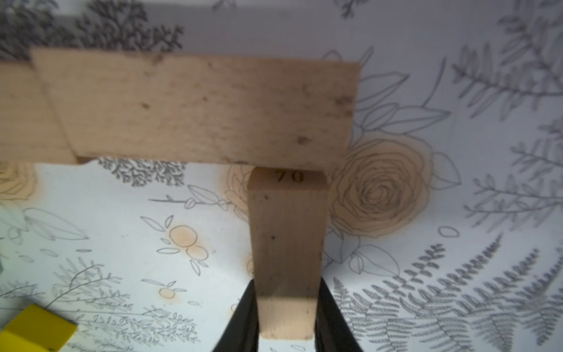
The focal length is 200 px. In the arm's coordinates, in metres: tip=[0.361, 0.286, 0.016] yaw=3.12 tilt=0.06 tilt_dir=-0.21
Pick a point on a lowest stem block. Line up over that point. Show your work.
Lowest stem block: pixel (280, 269)
Spot straight below the gripper: (285, 289)
Offset right in the image: about -0.002 m
Offset up in the image: about 0.025 m
Image right, in the arm's axes = (cos(yaw), sin(yaw)) = (cos(3.12), sin(3.12)) = (-1.000, 0.022)
Image up, in the arm's axes = (-sin(yaw), cos(yaw)) = (-0.022, -1.000)
Move = offset right * image right + offset up * image up = -0.002 * (-1.000, 0.022) + 0.025 * (-0.022, -1.000) = (0.001, -0.025) m
Target = tip + move = (0.361, 0.286) + (0.001, -0.025) = (0.362, 0.261) m
Length of the move = sqrt(0.001^2 + (-0.025)^2) = 0.025 m
Lined up already (within 0.02 m)? 0.025 >= 0.02, so no
